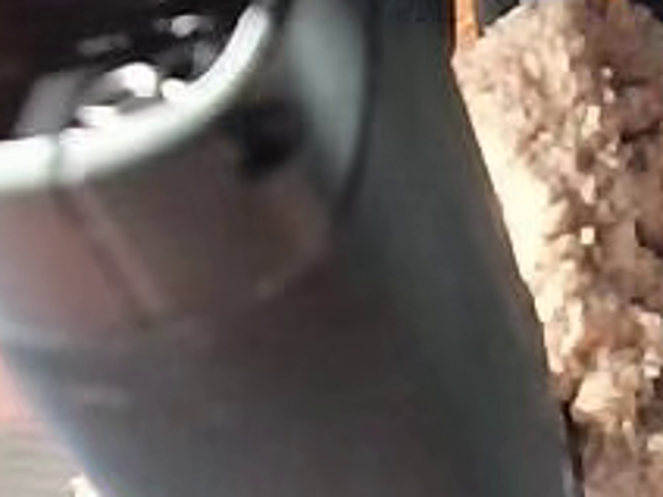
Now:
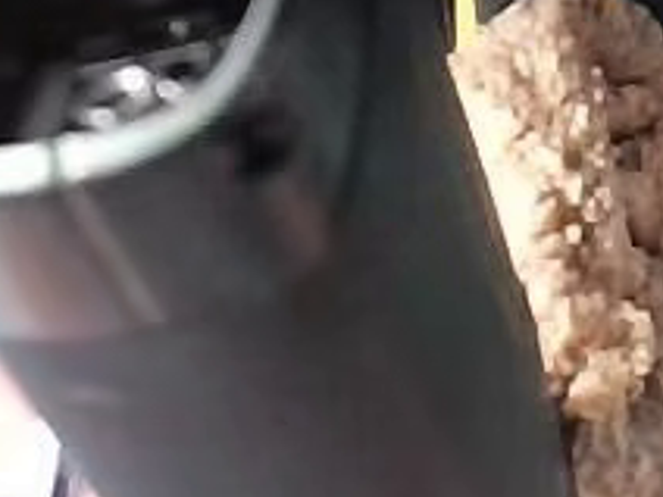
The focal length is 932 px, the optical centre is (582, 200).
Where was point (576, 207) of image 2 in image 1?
moved
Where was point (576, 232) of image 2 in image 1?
moved
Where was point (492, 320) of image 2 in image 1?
on the gripper
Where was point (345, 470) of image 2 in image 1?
on the gripper
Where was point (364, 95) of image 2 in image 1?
on the gripper
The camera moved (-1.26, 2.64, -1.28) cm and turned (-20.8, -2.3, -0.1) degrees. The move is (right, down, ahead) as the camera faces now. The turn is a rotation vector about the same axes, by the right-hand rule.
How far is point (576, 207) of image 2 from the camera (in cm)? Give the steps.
In image 1: it moved, so can't triangulate
Depth by eye ≈ 8.9 cm
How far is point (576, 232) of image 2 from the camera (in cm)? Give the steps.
In image 1: it moved, so can't triangulate
Depth by eye ≈ 8.8 cm
